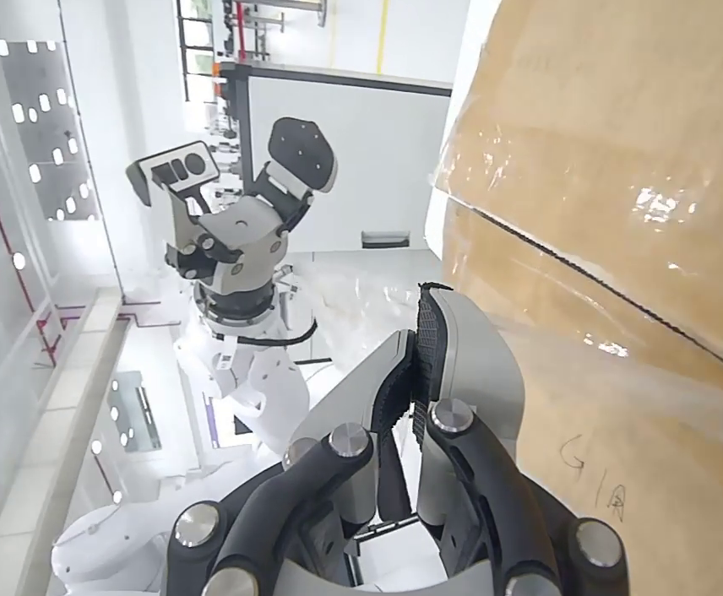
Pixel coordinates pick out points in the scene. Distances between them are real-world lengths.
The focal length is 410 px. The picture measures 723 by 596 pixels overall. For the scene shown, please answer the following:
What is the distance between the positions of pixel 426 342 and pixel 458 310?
0.041 feet

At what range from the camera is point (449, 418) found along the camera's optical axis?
3.37 inches

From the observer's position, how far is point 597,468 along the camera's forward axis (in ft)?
0.546

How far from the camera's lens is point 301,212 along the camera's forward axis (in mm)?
325

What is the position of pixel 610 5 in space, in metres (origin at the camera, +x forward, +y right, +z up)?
(0.143, 0.092, 0.108)

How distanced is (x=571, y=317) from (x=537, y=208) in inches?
1.98

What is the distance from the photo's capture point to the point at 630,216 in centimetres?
13.5

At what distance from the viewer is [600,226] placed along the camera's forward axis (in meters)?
0.147

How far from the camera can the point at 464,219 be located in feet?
0.811

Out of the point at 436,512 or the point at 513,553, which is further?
the point at 436,512

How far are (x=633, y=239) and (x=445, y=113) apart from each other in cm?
88.5

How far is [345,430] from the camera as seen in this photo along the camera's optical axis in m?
0.084

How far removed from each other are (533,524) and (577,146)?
0.146 m

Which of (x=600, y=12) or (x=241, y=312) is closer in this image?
(x=600, y=12)

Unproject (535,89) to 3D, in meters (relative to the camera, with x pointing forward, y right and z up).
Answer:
(0.182, 0.079, 0.094)

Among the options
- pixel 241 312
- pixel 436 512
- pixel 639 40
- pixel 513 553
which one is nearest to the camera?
pixel 513 553

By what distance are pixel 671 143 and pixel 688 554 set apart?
135 millimetres

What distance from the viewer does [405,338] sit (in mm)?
116

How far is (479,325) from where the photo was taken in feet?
0.334

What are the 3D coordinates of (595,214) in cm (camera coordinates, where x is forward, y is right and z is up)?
(15.0, 8.8, 2.9)

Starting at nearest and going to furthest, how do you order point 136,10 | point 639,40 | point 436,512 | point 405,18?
1. point 436,512
2. point 639,40
3. point 405,18
4. point 136,10

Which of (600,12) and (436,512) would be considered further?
(600,12)

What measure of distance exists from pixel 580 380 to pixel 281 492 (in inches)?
5.67
